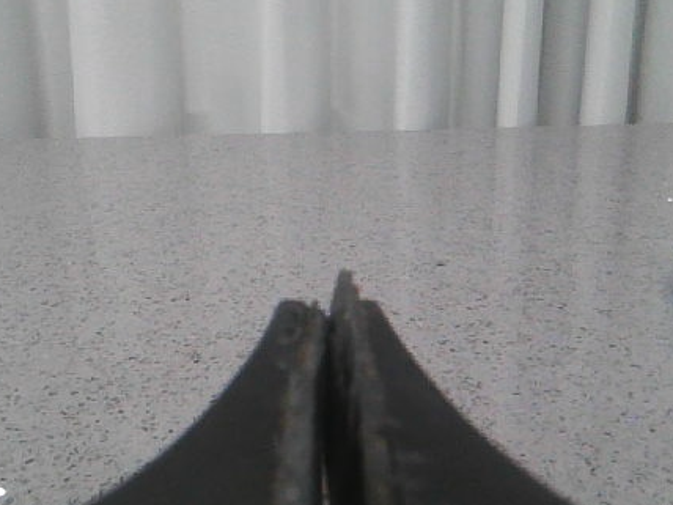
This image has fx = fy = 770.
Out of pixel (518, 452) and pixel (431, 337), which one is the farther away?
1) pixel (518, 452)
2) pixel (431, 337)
2)
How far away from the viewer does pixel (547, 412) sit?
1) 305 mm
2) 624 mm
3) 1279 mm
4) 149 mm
1)
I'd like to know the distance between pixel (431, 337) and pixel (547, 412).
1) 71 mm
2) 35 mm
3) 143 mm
1)
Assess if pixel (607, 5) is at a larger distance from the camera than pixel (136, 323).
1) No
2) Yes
2)
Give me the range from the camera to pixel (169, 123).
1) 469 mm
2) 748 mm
2)
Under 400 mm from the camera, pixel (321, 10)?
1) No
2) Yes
1)
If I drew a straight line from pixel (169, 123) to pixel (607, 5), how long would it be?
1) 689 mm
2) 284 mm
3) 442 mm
3)
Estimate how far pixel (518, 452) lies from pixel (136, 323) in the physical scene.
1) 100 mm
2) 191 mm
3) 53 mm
2)
